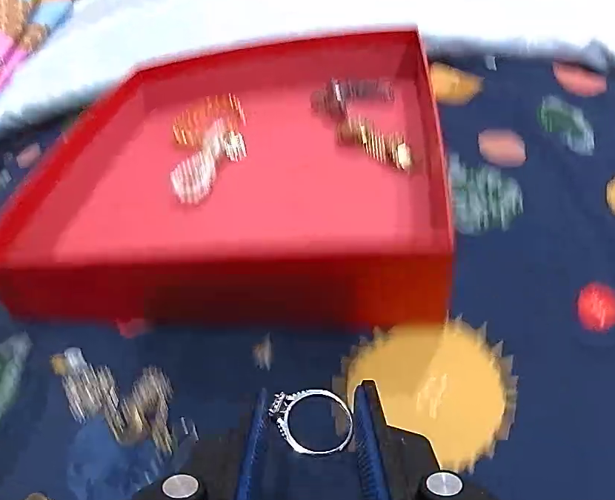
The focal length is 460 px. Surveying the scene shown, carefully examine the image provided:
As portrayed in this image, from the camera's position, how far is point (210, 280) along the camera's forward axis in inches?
7.03

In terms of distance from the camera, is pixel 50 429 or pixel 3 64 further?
pixel 3 64

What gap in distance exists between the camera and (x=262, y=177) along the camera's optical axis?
284 millimetres

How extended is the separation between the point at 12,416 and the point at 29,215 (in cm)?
12.3

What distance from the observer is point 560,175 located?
24.0 cm

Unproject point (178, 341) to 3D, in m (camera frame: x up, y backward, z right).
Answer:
(-0.042, -0.204, -0.060)

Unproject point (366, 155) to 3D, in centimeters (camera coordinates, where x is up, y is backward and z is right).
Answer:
(5.9, -28.0, 3.6)

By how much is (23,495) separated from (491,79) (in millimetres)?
404

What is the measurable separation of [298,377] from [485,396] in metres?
0.075

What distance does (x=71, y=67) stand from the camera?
1.496 ft

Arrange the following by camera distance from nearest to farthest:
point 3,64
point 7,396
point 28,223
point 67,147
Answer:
point 7,396 → point 28,223 → point 67,147 → point 3,64

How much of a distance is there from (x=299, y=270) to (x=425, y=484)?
102 millimetres

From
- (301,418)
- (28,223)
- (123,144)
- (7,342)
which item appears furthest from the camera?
(123,144)

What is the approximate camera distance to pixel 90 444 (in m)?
0.174

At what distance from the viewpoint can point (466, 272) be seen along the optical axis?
0.202 metres

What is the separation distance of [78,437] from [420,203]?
0.207 m

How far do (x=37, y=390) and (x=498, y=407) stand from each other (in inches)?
8.53

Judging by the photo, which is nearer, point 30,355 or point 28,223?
point 30,355

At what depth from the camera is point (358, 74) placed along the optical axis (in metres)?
0.343

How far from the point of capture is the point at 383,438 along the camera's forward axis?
9.5cm

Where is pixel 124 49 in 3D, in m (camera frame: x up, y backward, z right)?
(0.228, -0.452, -0.203)

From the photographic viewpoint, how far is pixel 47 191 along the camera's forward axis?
265mm

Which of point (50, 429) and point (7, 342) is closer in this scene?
point (50, 429)
